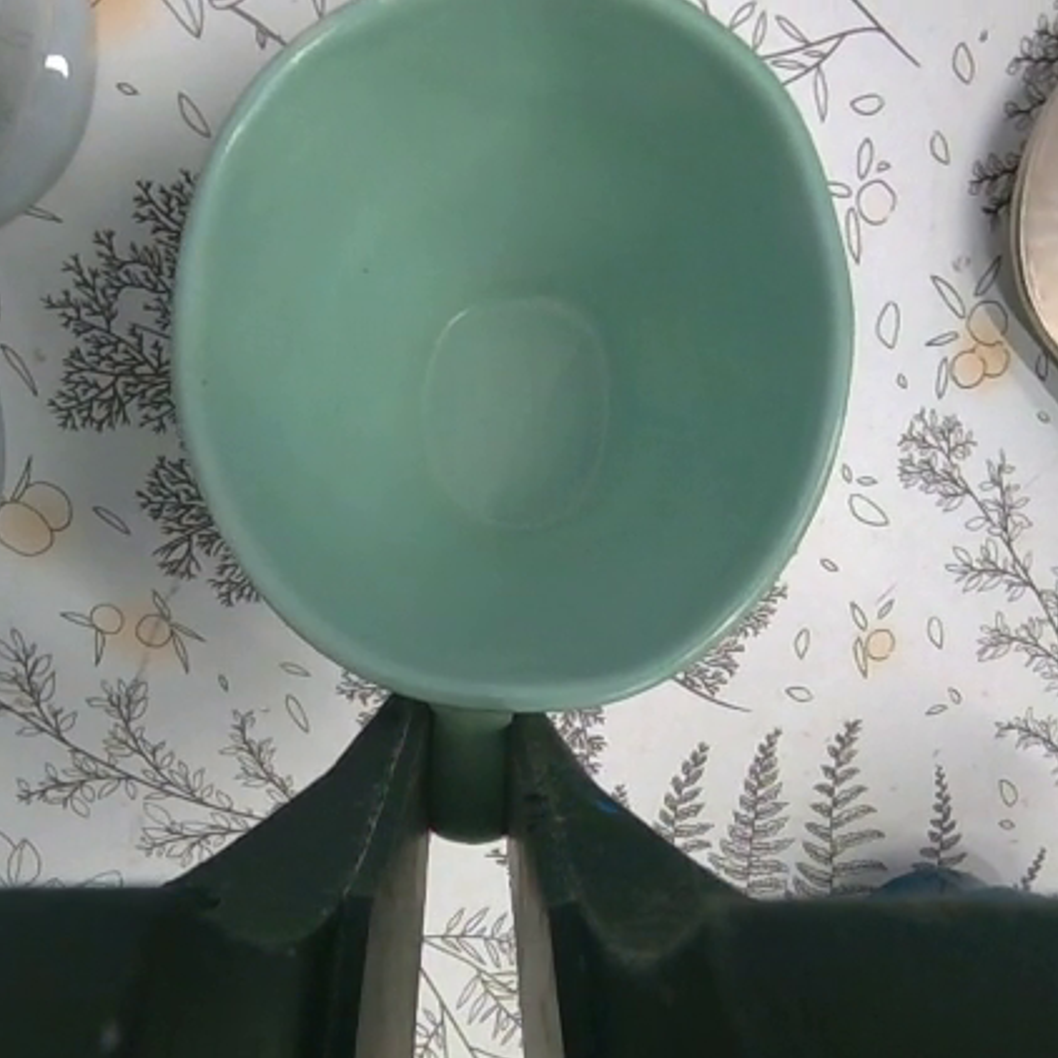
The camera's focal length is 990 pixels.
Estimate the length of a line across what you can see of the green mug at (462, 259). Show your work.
Actual span ≈ 9.3 cm
Edge pixels: (300, 41), (731, 623)
Apparent span = √((731 - 300)² + (623 - 41)²) = 724 px
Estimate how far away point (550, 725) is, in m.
0.131
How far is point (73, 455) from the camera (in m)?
0.180
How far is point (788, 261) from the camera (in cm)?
13.2
